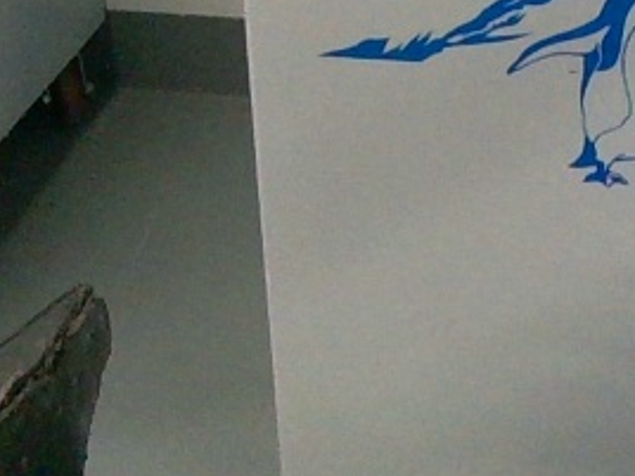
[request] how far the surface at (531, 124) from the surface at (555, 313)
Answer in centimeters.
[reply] I get 11.0 cm.
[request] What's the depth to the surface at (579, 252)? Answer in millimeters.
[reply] It's about 442 mm away.
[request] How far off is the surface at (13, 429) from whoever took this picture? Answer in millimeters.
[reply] 83 mm.
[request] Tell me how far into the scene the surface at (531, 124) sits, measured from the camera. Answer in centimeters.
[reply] Somewhere near 40.7 cm.
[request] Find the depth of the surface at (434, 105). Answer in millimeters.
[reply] I'd say 414 mm.
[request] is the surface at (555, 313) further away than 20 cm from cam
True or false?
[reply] true
